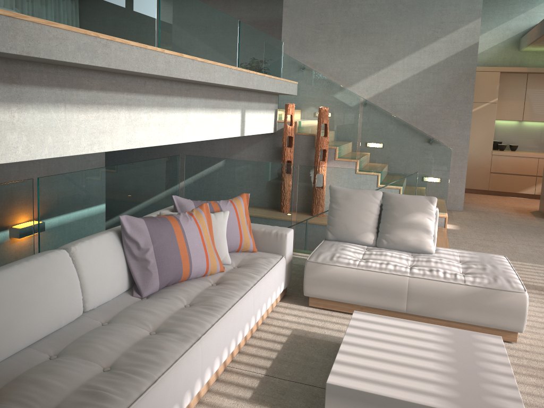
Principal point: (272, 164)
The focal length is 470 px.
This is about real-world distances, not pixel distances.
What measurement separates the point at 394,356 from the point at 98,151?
7.72 ft

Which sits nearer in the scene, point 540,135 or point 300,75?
point 300,75

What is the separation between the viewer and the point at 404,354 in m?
2.60

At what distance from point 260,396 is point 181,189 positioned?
5.55 metres

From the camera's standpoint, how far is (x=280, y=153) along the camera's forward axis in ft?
23.8

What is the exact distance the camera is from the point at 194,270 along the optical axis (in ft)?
10.1

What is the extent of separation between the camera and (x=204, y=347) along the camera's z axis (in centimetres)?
241

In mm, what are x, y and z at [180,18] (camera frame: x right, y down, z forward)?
(-796, -1273, 4101)

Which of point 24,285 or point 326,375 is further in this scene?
point 326,375

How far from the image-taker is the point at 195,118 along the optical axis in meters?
4.69

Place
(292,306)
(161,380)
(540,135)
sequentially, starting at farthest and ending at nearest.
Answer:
(540,135) > (292,306) > (161,380)

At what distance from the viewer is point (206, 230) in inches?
128

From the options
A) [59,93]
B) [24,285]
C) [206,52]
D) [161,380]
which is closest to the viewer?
[161,380]

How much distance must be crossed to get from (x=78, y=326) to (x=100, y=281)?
1.02 ft

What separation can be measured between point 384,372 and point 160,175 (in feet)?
11.0

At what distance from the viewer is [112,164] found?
8.26m

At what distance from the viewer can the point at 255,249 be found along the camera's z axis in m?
3.78

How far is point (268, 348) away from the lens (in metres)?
3.09

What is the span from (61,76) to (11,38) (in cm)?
72

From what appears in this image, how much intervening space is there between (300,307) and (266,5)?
29.6ft

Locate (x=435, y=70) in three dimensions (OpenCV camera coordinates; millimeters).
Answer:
(2705, -1546, 7749)

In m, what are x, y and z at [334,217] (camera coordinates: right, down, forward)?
(0.56, 0.48, 4.24)

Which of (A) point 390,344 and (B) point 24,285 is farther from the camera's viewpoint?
(A) point 390,344
